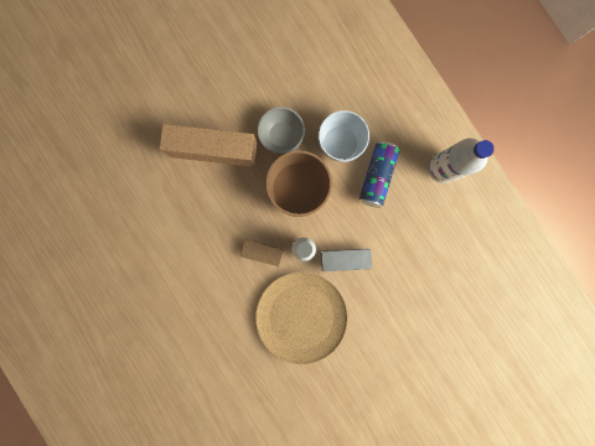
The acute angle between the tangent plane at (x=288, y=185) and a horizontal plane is 0°.
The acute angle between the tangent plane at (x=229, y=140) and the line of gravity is 90°.
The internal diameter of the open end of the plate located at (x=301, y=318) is 0.193 m.
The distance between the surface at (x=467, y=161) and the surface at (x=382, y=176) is 0.170 m.
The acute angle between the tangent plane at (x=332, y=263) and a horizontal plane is 0°.
